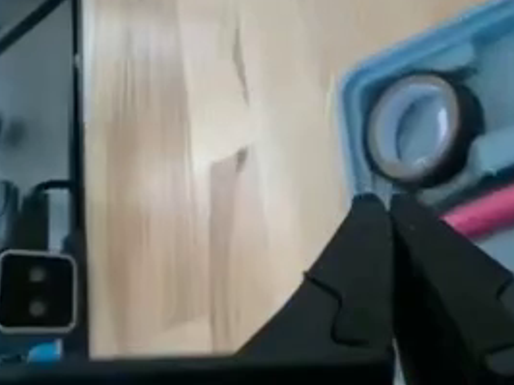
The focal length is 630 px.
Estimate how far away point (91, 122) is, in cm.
39.7
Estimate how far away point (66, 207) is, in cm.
38.3
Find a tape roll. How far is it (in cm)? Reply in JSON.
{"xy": [426, 120], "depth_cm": 22.6}
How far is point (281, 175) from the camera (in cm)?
28.8
